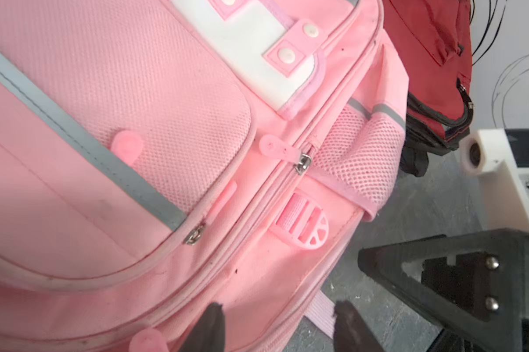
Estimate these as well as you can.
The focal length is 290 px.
1. whats the distance to the pink strap at (320, 311) from the gripper fingers
1) 10 centimetres
2) 19 centimetres
2
